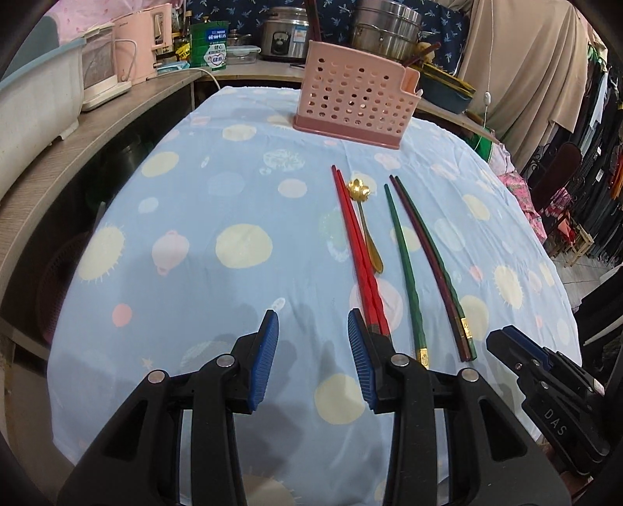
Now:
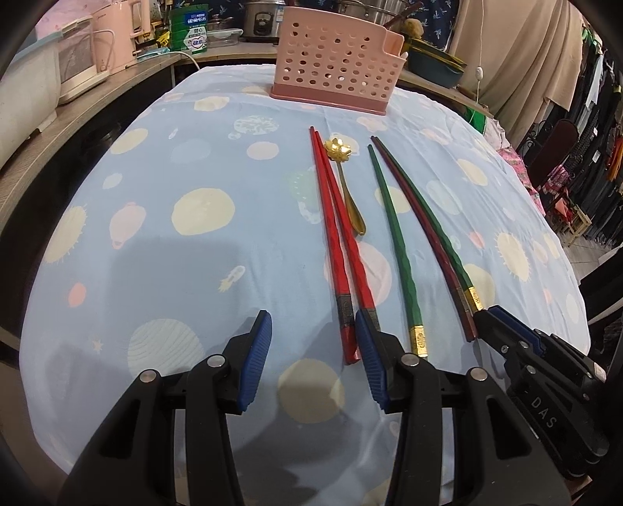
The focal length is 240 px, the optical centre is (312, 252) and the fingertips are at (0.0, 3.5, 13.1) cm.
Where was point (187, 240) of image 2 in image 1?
[229, 271]
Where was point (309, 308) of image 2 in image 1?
[339, 335]
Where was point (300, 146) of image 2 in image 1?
[325, 186]
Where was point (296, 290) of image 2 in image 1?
[328, 320]
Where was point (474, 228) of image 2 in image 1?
[474, 262]
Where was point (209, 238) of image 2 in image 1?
[251, 271]
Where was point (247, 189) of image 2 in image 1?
[282, 227]
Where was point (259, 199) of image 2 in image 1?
[293, 237]
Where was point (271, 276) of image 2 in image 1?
[308, 308]
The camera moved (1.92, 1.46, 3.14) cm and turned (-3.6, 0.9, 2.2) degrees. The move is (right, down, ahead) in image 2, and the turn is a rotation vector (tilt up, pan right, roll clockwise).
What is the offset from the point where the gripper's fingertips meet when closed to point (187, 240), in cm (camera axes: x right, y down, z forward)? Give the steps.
Same point in image 1: (229, 271)
Lens distortion: too large to triangulate
Depth: about 14.3 cm
Right of the camera: about -8.3 cm
Down from the camera: about -0.8 cm
Offset = (right, down, depth) - fingertips = (-8.3, -0.8, 14.3) - (0.0, 3.5, 13.1) = (-8.3, -4.3, 1.2) cm
Would the fingertips close on that exact spot? no
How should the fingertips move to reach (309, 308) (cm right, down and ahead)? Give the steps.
Same point in image 1: (339, 335)
Lens distortion: small
With the camera's turn undone = (339, 335) rotated by (3.6, -0.9, -2.2) degrees = (338, 317)
Shift in x = 338 - 309 = 29 px
Pixels from centre = 338 - 312 = 26 px
Depth = (focal length * move right - pixels from centre * move ahead) / shift = (240 * 1.92 - 26 * 3.14) / 29 = (460.8 - 81.64) / 29 = 379.16 / 29 = 13.1 cm
Right of the camera = (x - centre x) * depth / focal length = (309 - 312) * 13.1 / 240 = -0.2 cm
Down from the camera = (y - centre y) * depth / focal length = (308 - 252) * 13.1 / 240 = 3.1 cm
Offset = (right, down, depth) - fingertips = (-0.2, 3.1, 13.1) - (0.0, 3.5, 13.1) = (-0.2, -0.4, 0.0) cm
Would the fingertips close on that exact spot? yes
